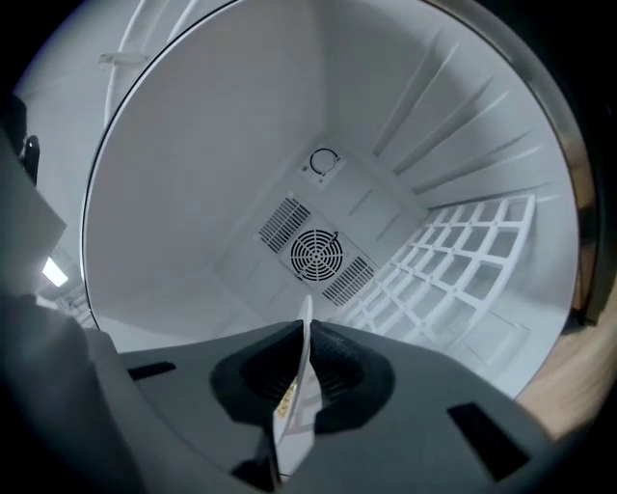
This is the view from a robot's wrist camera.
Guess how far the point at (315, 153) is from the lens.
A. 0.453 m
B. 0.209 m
B

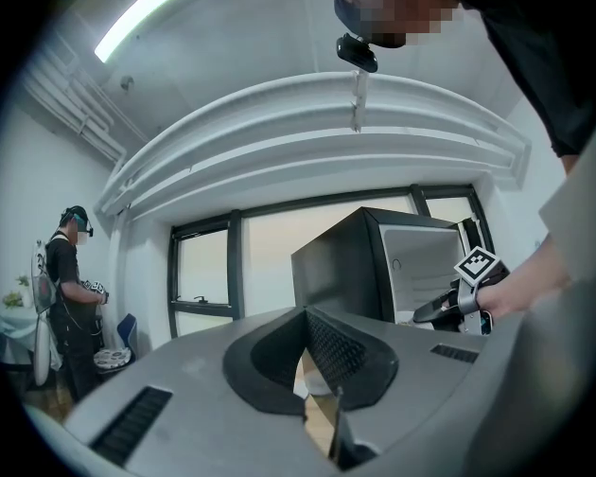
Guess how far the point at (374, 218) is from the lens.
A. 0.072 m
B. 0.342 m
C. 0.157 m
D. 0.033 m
C

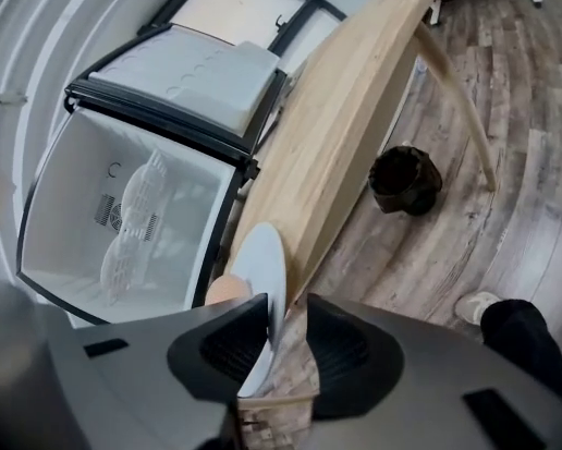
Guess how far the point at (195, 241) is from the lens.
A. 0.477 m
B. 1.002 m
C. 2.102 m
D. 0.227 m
A

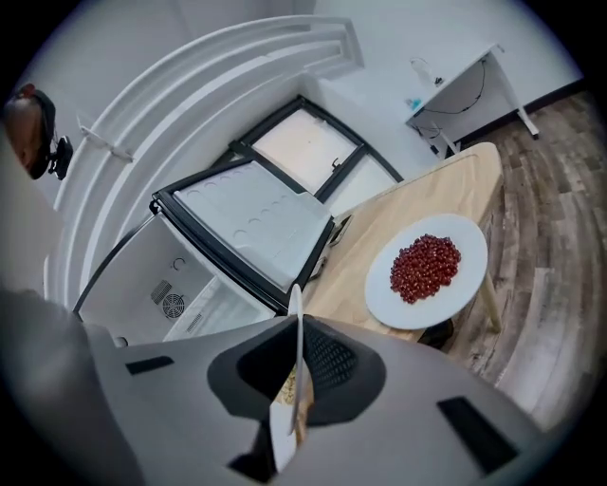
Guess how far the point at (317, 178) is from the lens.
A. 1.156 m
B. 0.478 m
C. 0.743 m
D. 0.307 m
A

